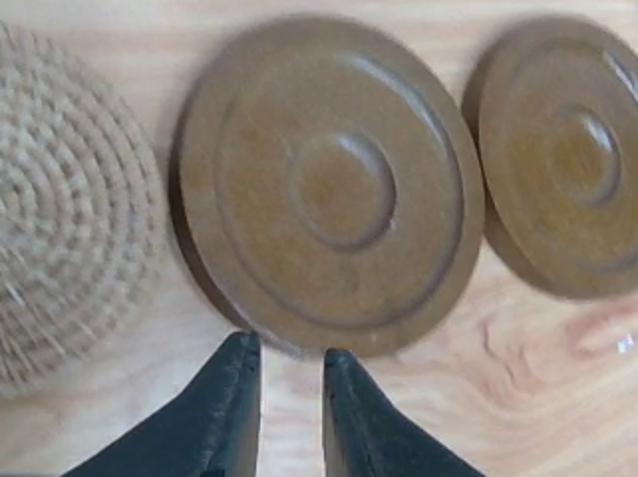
the surface at column 549, row 384 camera depth (millimeters): 286
the surface at column 328, row 38 camera depth (millimeters): 248
the surface at column 215, row 374 camera depth (millimeters): 119
the surface at column 68, row 243 camera depth (millimeters): 203
the surface at column 44, row 213 camera depth (millimeters): 202
